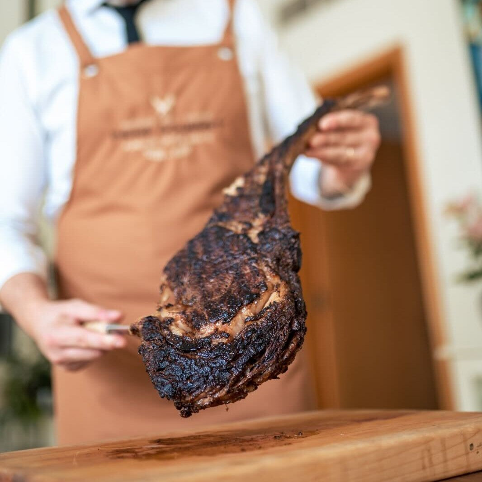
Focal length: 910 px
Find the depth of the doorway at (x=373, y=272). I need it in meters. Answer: 3.41m
